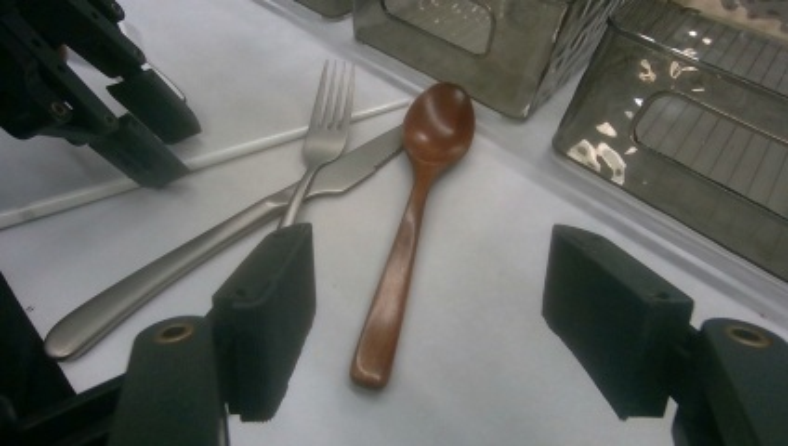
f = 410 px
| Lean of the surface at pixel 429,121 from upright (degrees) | 73° |
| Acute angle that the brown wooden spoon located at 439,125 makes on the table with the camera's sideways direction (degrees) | 72° |
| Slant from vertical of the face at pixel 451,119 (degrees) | 73° |
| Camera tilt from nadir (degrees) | 36° |
